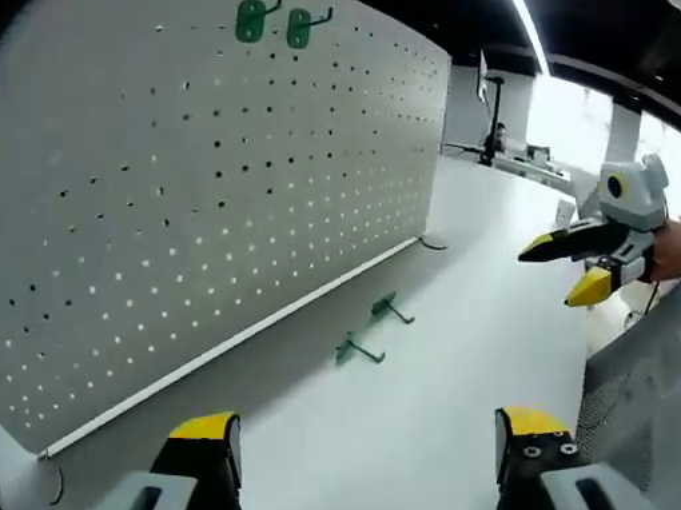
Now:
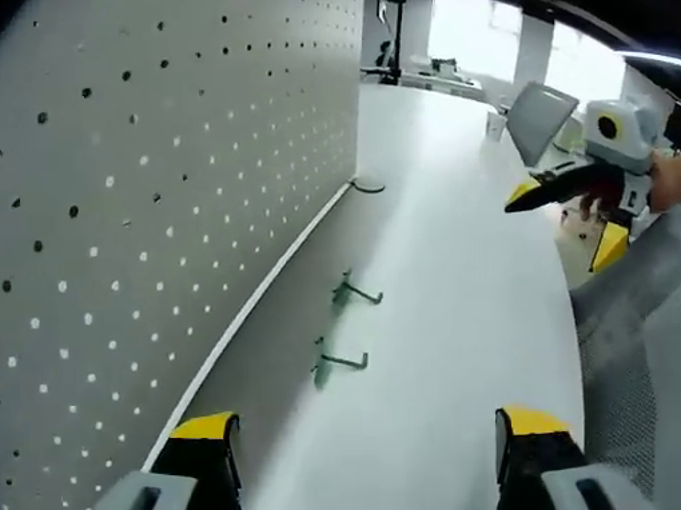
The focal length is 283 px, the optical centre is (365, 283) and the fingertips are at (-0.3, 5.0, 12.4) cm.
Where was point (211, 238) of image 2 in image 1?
[276, 241]
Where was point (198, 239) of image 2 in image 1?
[267, 238]
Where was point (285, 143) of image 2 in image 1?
[352, 190]
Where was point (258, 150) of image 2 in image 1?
[329, 189]
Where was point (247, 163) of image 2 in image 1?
[318, 196]
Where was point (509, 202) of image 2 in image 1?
[522, 252]
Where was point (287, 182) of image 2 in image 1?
[349, 222]
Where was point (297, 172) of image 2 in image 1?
[360, 217]
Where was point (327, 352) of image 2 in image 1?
[354, 341]
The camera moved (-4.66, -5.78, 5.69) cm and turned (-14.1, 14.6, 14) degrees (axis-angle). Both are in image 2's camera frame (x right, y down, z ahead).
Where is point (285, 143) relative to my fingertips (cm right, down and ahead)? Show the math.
In image 1: (352, 190)
Lens distortion: too large to triangulate
Estimated depth ≈ 23.8 cm
Right of the camera ≈ -7.6 cm
Down from the camera ≈ -13.3 cm
Offset = (right, down, depth) − fingertips = (-7.6, -13.3, 23.8) − (-0.3, 5.0, 12.4) = (-7.3, -18.3, 11.4) cm
Between the fingers? no
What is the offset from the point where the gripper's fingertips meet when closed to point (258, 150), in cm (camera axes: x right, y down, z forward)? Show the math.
In image 1: (329, 189)
Lens distortion: too large to triangulate
Estimated depth ≈ 20.7 cm
Right of the camera ≈ -9.0 cm
Down from the camera ≈ -11.2 cm
Offset = (right, down, depth) − fingertips = (-9.0, -11.2, 20.7) − (-0.3, 5.0, 12.4) = (-8.7, -16.2, 8.3) cm
Between the fingers? no
